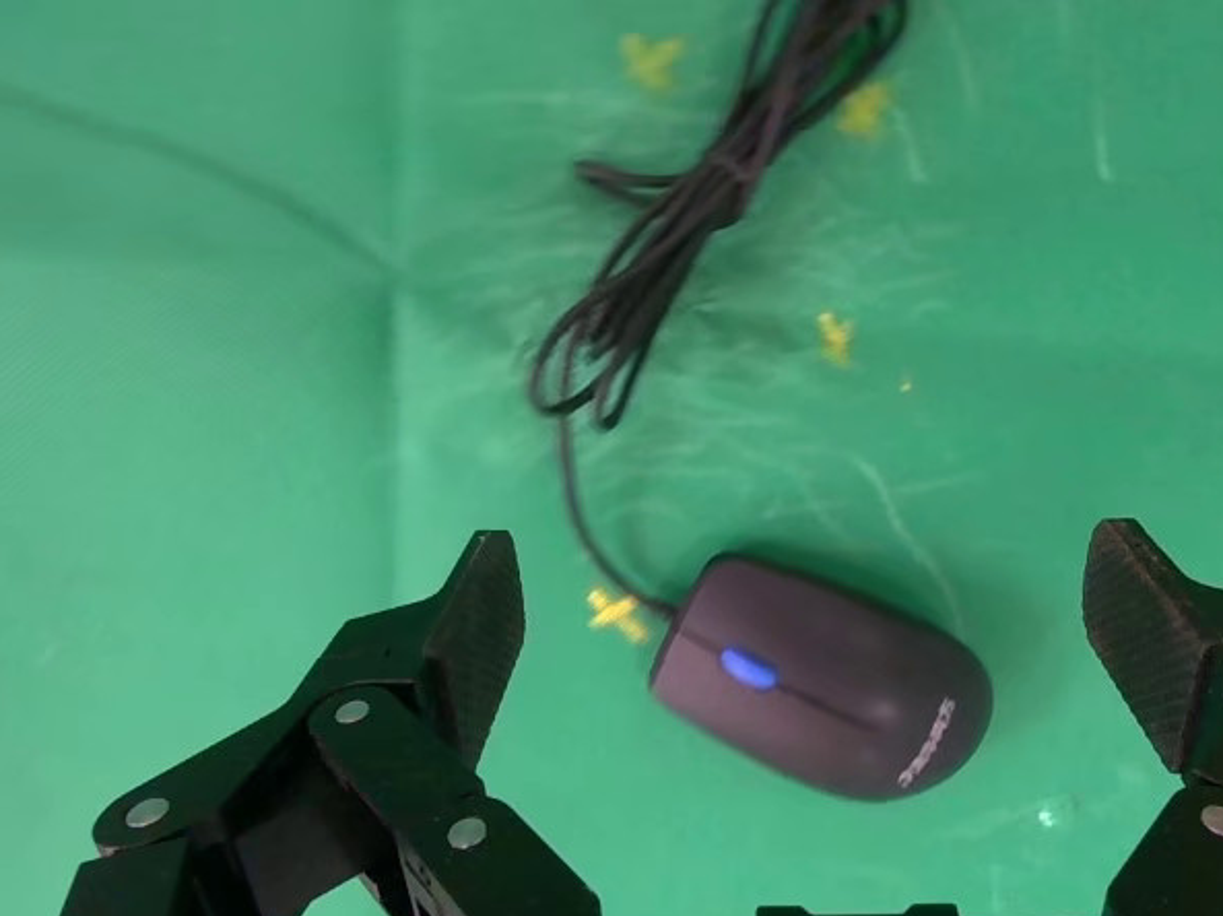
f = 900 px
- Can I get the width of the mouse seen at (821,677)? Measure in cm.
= 6.1
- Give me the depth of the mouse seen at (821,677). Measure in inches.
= 10.4
